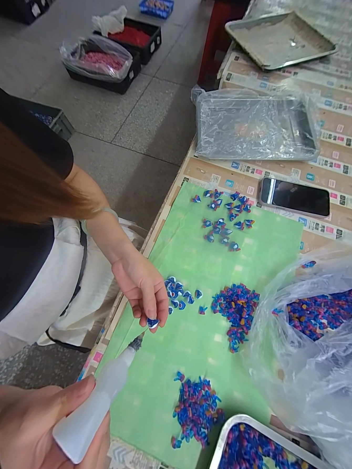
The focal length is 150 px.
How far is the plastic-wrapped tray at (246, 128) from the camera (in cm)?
40.9
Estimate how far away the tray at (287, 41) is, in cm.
49.5
